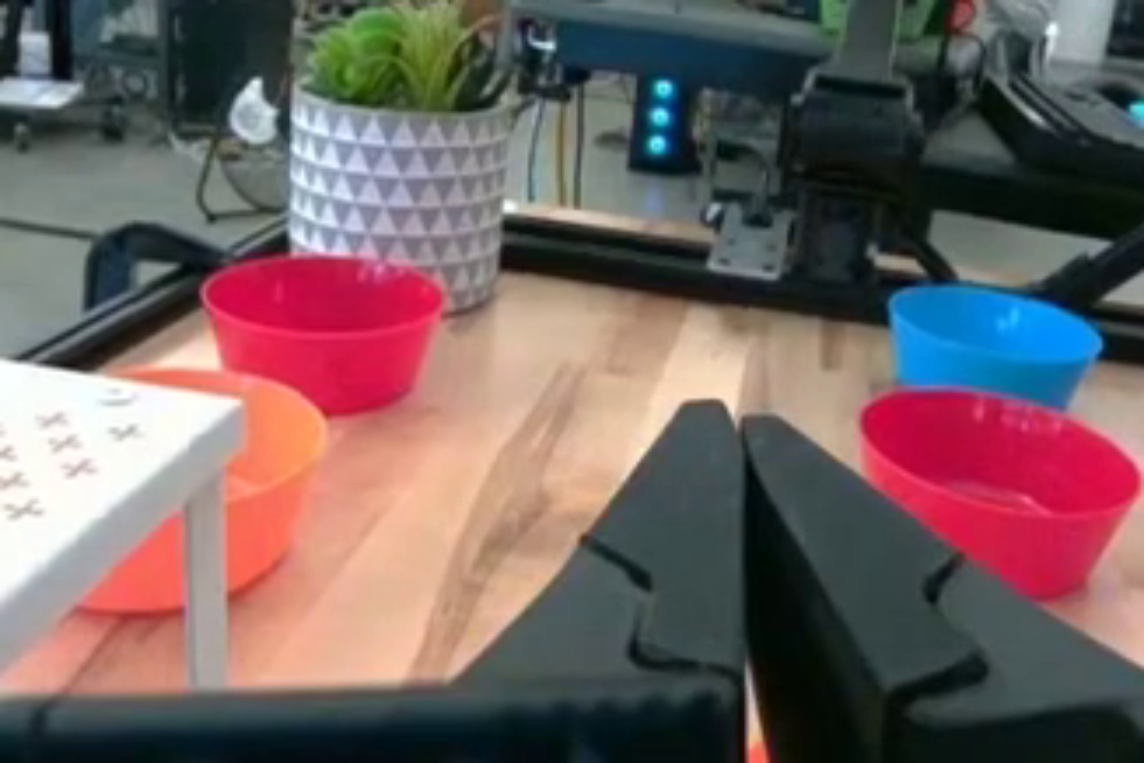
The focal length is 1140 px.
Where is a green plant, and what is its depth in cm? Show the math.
Position in the image: (407, 61)
Opposite edges: (313, 56), (495, 56)
Size in the image = 495 − 313 = 182 px
Physical size ≈ 12.2 cm
Depth = focal length × physical size / size in the image = 1140 × 12.2 / 182 = 76.4 cm
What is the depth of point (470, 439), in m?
0.62
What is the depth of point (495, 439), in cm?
62.5
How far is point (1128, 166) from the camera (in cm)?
99.5
